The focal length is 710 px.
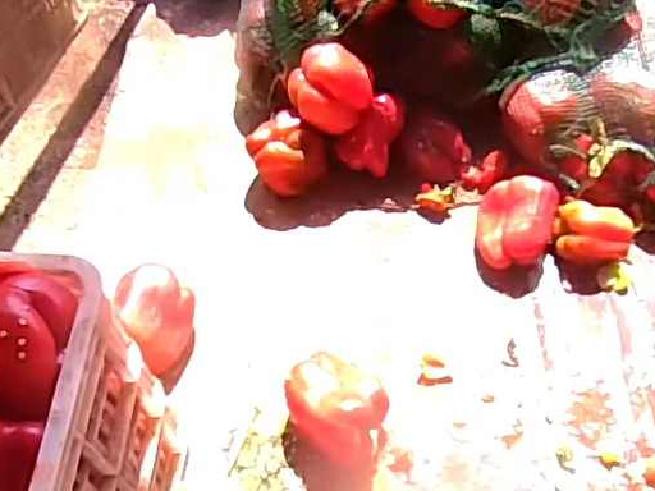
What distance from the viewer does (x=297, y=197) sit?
1.007 meters

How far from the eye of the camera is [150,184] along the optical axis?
41.35 inches

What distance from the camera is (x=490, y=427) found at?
0.789 meters

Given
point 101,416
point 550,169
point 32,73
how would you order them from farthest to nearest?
point 32,73 → point 550,169 → point 101,416

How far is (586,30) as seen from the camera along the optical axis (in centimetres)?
95.3

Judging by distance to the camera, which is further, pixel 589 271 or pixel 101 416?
pixel 589 271

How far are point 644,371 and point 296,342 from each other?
41.2cm

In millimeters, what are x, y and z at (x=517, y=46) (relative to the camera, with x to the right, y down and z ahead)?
(259, -272, 972)

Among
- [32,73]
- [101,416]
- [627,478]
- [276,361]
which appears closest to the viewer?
[101,416]

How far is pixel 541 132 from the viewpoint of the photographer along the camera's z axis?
93.2 cm

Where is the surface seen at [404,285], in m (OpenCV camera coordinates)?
(0.099, 0.052, 0.916)

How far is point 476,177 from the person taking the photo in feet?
3.393

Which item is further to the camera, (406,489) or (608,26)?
(608,26)

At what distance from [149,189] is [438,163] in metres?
0.419

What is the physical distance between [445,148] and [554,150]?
5.70 inches

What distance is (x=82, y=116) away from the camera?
1.173m

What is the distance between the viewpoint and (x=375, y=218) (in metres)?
0.997

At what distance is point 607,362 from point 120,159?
74.5 cm

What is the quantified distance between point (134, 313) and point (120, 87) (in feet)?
1.758

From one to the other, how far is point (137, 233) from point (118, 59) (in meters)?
0.418

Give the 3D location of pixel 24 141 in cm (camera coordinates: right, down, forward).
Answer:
(-48.8, -16.8, 115.7)

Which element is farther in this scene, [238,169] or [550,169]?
[238,169]

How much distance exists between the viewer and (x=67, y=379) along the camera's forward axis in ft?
1.649
